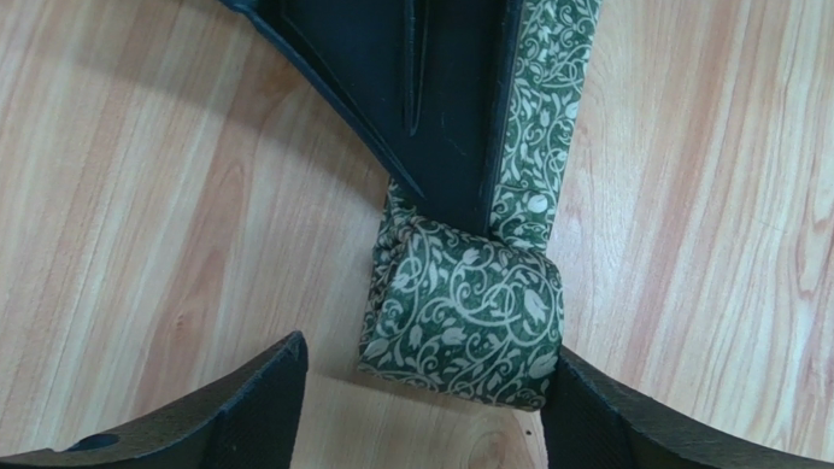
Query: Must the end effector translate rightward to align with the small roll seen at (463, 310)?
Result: Yes
